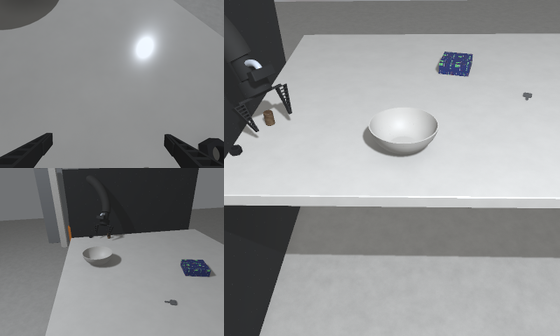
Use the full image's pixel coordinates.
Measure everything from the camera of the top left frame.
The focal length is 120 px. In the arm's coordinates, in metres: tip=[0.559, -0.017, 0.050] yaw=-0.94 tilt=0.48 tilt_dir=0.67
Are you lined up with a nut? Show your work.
Nut: at (209, 146)
Going straight down, the gripper lands at: (109, 137)
Offset right in the image ≈ 0.100 m
Offset up in the image ≈ -0.006 m
Image right, in the arm's axes = (cos(yaw), sin(yaw)) = (cos(-0.94), sin(-0.94)) = (0.590, -0.808)
Image up, in the arm's axes = (-sin(yaw), cos(yaw)) = (0.808, 0.590)
Move = offset right × image right + offset up × image up = 0.100 × (0.590, -0.808) + (-0.006) × (0.808, 0.590) = (0.054, -0.084) m
New position = tip + move = (0.559, -0.017) + (0.054, -0.084) = (0.613, -0.101) m
Distance to move = √(0.054² + (-0.084)²) = 0.100 m
Lined up (within 0.02 m)? 0.100 ≥ 0.02, so no
